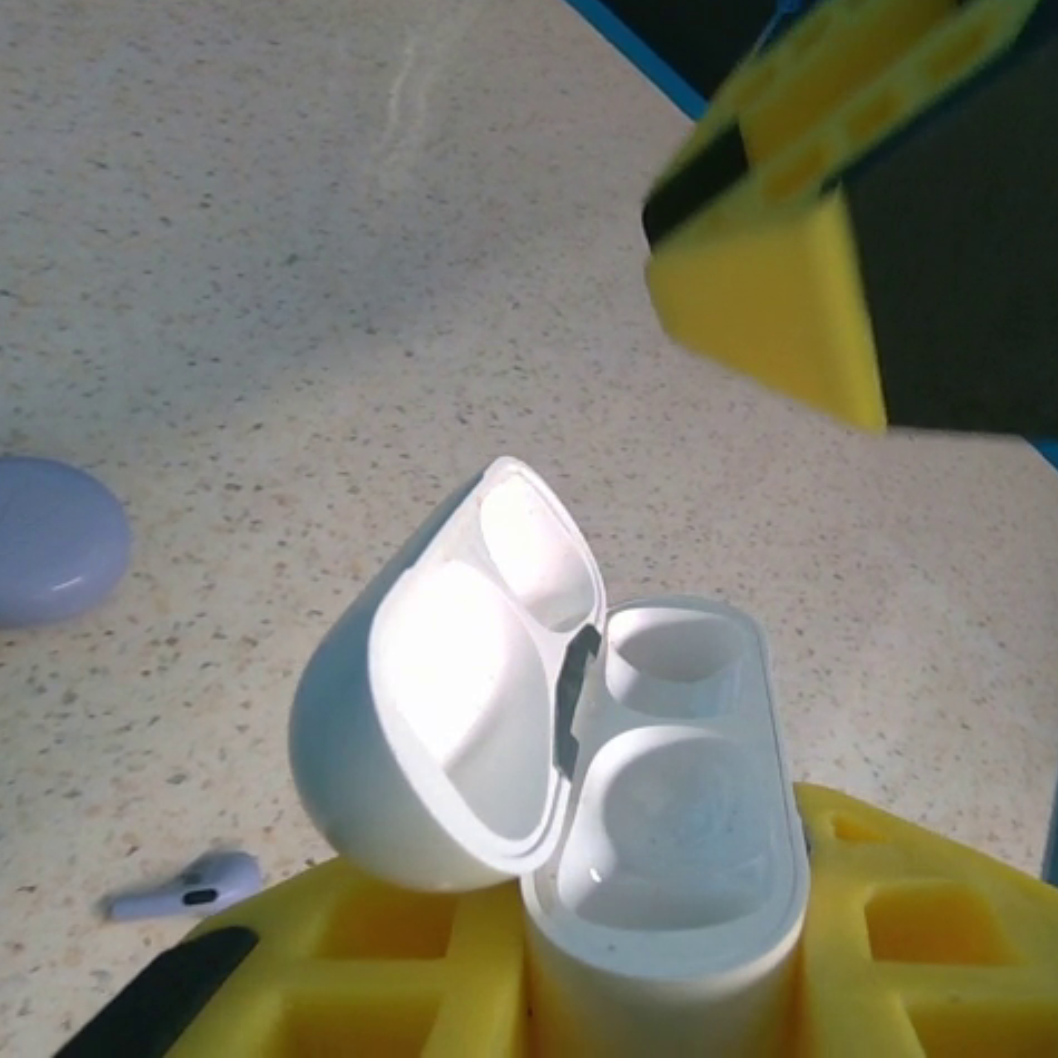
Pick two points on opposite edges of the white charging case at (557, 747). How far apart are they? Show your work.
Real size ≈ 4.0 cm
Edges: (377, 577), (785, 963)
Size in the image = √((785 − 377)² + (963 − 577)²) = 562 px
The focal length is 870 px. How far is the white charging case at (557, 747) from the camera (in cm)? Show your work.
Distance = focal length × real size ÷ size in the image = 870 × 4.0 ÷ 562 = 6.2 cm
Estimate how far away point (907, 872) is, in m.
0.070
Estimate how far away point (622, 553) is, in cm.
36.2
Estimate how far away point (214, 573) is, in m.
0.266
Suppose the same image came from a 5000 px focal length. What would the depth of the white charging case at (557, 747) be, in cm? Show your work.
Distance = focal length × real size ÷ size in the image = 5000 × 4.0 ÷ 562 = 35.6 cm
